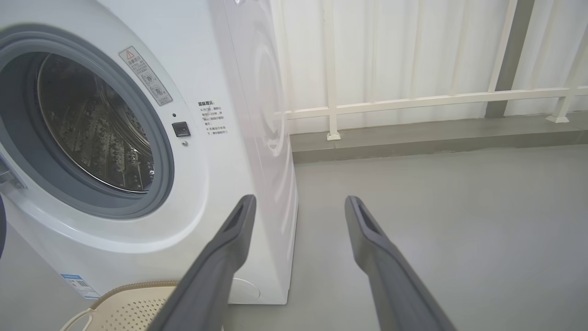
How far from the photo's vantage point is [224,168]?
33.4cm

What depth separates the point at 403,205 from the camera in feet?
2.52

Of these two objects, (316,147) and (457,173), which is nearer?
(457,173)

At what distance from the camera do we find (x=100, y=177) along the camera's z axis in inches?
19.54

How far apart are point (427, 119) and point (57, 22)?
4.442ft

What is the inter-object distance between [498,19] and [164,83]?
4.150 feet

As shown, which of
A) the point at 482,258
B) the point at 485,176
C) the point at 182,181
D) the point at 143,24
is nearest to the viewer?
the point at 143,24

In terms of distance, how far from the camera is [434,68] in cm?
100.4

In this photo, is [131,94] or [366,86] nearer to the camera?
[131,94]

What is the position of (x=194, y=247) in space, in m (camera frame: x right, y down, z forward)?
(-0.190, 0.158, 0.430)

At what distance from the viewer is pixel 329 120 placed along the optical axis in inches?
43.00

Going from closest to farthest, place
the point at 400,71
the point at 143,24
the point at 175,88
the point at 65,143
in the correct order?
the point at 143,24, the point at 175,88, the point at 65,143, the point at 400,71

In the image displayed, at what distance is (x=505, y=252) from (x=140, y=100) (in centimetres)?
85.3

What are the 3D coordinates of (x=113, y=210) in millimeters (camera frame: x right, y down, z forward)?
(-351, 88, 431)

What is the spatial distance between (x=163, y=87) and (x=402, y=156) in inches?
39.95

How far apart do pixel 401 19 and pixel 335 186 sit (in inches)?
29.49

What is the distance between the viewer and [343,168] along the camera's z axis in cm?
101.6

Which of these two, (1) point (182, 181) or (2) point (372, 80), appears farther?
(2) point (372, 80)

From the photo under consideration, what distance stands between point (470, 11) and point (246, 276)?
4.096 ft

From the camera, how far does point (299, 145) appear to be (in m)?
1.14

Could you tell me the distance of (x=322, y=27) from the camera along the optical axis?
952mm

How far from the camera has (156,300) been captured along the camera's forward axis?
0.49m

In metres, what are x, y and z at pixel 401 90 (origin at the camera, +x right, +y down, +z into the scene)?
(0.509, -0.353, 1.066)
